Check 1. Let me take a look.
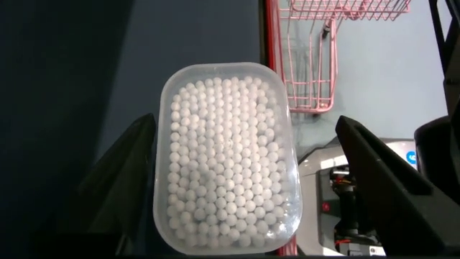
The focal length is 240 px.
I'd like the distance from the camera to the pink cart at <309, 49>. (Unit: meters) about 1.23 m
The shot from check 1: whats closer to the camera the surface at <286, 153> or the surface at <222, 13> the surface at <286, 153>
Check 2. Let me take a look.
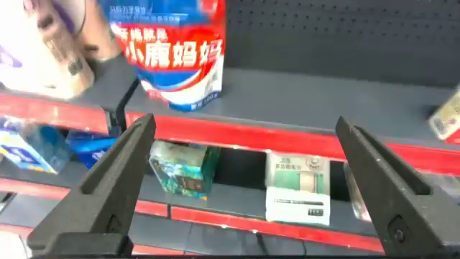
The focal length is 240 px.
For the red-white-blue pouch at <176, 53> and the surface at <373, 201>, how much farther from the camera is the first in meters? about 0.22 m
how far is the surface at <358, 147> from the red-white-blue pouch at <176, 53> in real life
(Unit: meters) about 0.27 m
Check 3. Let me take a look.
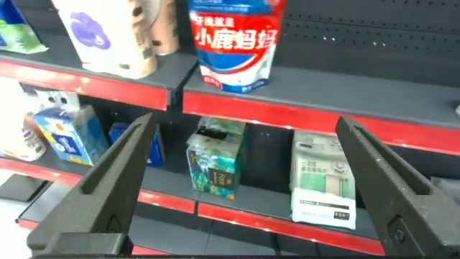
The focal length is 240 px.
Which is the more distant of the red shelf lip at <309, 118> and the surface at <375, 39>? the surface at <375, 39>
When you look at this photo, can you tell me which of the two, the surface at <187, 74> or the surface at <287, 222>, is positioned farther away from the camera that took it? the surface at <287, 222>
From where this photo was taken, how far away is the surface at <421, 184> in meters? about 0.08 m
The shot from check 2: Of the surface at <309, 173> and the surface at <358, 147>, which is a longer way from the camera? the surface at <309, 173>
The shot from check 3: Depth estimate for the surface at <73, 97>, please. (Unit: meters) about 0.66 m
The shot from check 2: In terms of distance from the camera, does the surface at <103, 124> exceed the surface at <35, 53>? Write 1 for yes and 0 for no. 1
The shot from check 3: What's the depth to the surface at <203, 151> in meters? about 0.60 m
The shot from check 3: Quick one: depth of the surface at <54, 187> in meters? about 1.06 m
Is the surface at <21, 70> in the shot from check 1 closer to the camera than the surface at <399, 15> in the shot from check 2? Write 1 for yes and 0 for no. 1
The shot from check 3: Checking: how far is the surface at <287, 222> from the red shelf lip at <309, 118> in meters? about 0.37 m
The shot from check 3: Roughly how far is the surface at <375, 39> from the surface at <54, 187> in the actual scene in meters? about 1.33 m
